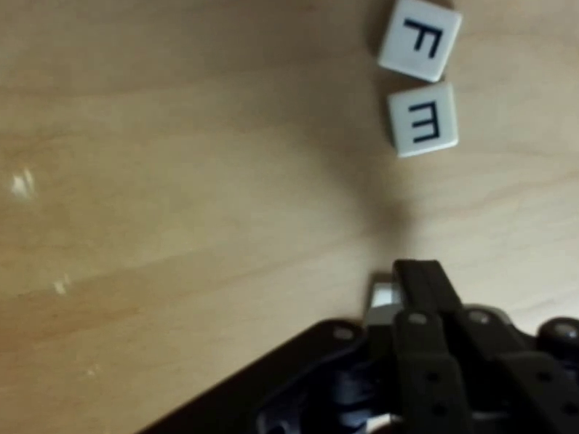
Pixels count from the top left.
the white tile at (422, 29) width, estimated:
19 mm
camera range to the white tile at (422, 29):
144 mm
